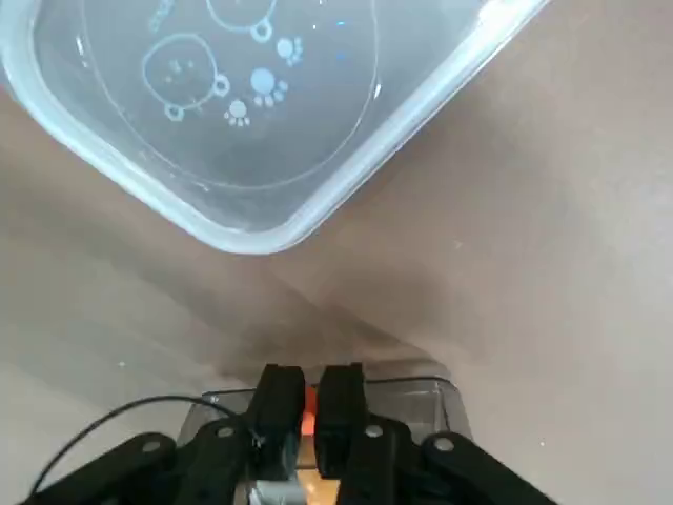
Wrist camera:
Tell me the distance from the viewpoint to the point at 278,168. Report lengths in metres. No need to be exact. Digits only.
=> 0.14
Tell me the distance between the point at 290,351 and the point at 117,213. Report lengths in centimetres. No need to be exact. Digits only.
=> 10
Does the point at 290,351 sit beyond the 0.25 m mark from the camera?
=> no
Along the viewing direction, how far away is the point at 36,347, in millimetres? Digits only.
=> 198
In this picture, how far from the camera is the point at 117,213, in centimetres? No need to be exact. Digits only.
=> 16
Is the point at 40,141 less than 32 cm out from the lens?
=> yes
